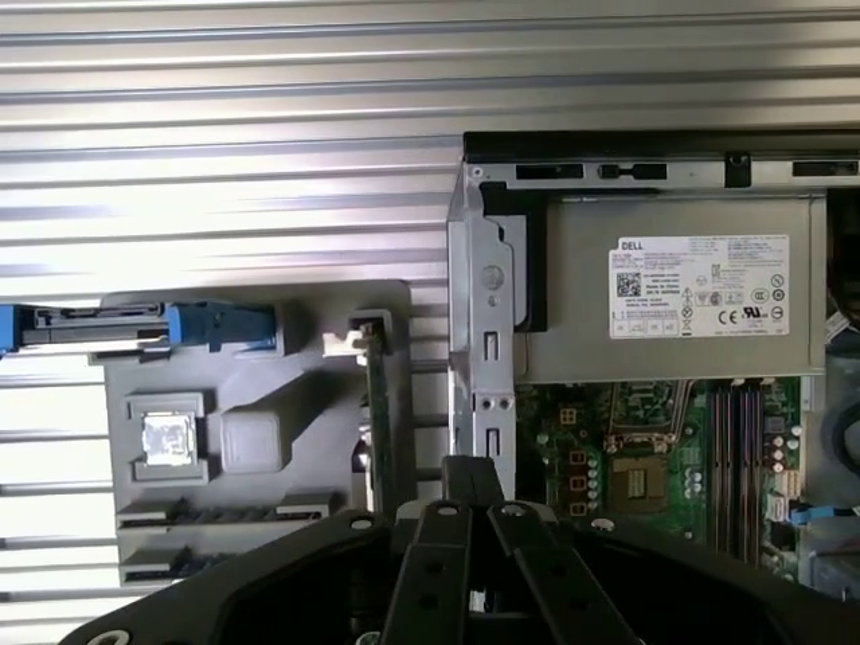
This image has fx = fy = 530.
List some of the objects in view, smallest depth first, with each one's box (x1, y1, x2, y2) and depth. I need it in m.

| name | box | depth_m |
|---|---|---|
| silver CPU chip | [142, 413, 198, 466] | 0.360 |
| green expansion card | [517, 378, 801, 579] | 0.369 |

